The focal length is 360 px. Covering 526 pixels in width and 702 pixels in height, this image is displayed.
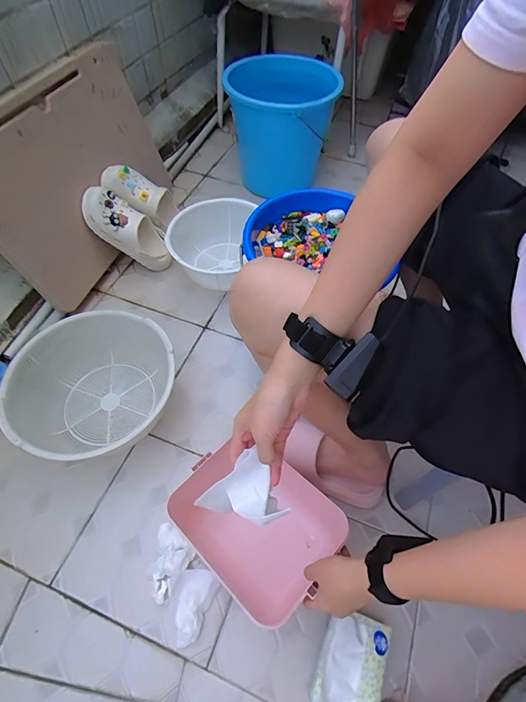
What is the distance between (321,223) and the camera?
0.782m

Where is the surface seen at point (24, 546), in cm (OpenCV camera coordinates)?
(-44.0, 36.0, 67.0)

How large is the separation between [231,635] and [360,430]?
44.9cm

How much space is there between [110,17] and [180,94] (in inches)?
14.14

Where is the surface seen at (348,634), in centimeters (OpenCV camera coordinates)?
(12.9, 42.7, 54.8)

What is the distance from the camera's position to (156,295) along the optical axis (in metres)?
0.978

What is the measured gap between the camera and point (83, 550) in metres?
0.669

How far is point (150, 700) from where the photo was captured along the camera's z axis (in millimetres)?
560

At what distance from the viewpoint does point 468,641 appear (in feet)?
1.942

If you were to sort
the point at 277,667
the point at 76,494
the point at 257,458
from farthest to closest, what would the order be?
the point at 76,494, the point at 277,667, the point at 257,458

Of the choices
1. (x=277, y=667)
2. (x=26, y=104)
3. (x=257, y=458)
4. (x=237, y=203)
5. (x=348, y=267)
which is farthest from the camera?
(x=237, y=203)

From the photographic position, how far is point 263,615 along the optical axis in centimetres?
57.6

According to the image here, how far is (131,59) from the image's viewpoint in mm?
1189

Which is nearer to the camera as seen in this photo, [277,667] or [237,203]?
[277,667]

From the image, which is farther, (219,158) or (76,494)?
(219,158)

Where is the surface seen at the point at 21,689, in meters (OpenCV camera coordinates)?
(-0.376, 0.526, 0.565)

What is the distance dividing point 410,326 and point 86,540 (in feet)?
2.233

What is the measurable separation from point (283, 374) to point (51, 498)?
61.4cm

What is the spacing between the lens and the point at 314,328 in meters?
0.358

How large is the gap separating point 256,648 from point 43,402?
2.125ft

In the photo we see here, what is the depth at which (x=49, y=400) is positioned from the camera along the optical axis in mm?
825

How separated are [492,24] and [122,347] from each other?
84.5 centimetres

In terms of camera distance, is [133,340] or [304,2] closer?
[133,340]
